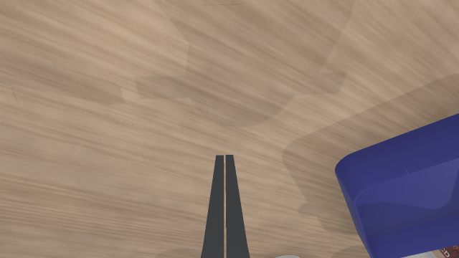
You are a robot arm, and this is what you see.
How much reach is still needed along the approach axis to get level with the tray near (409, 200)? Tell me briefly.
0.050 metres.
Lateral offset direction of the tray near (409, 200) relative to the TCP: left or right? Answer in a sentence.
Pretty sure it's right.
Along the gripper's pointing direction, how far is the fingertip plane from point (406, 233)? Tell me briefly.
Looks like 0.048 metres.
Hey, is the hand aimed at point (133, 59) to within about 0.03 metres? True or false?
false
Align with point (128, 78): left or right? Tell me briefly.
From what I can see, left.
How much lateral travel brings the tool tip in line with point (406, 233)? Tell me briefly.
0.250 metres right or so.
